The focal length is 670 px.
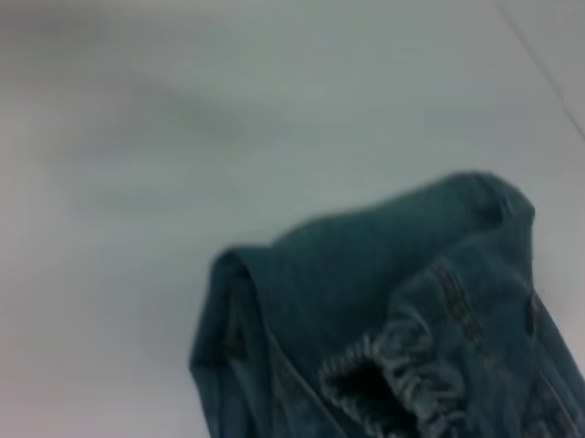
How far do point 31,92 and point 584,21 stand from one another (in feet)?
1.525

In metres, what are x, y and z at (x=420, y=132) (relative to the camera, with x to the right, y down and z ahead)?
(0.088, -0.059, 0.462)

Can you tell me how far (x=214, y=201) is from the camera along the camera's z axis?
1.266ft

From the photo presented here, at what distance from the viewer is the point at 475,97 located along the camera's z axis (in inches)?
19.64

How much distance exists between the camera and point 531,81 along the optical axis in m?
0.526

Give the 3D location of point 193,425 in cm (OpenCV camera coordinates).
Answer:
(-4.6, 9.5, 31.3)

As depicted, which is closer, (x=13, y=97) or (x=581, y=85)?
(x=13, y=97)

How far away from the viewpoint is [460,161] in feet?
1.497

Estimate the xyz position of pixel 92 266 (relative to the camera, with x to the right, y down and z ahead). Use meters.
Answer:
(-0.102, 0.024, 0.344)

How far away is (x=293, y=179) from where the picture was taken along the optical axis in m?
0.410

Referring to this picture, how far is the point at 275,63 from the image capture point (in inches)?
18.28

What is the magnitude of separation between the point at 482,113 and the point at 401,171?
96 mm

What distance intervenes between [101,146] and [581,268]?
0.304 meters

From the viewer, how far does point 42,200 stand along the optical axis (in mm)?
358

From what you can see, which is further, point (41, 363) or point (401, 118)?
point (401, 118)

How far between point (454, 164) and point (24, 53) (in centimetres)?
28.4

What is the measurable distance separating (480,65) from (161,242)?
299 mm

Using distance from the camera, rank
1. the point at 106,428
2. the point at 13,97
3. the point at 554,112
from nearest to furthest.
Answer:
the point at 106,428
the point at 13,97
the point at 554,112

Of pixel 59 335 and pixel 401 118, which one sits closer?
pixel 59 335

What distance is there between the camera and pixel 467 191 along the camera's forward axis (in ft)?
1.318

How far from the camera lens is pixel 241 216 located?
38.4cm

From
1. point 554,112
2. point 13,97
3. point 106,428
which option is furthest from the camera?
point 554,112

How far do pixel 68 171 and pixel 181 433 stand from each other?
6.21 inches
